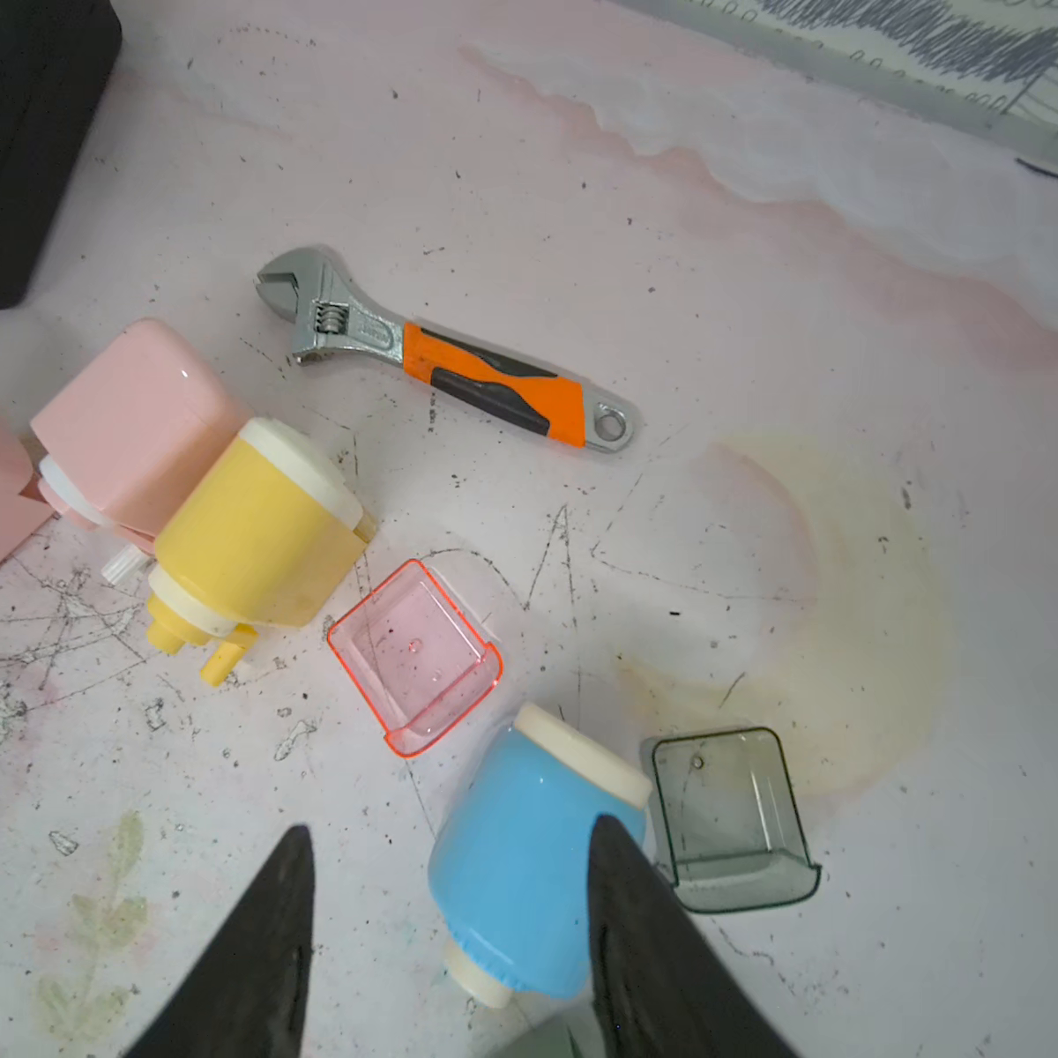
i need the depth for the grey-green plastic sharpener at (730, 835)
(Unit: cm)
Maybe 24.8 centimeters.

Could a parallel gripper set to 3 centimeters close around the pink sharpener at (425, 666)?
no

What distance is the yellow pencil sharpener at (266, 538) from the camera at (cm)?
Depth: 20.7 centimeters.

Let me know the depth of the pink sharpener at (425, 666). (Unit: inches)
Maybe 10.7 inches.

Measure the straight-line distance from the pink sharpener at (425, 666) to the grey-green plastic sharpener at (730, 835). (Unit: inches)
Straight line: 5.7 inches.

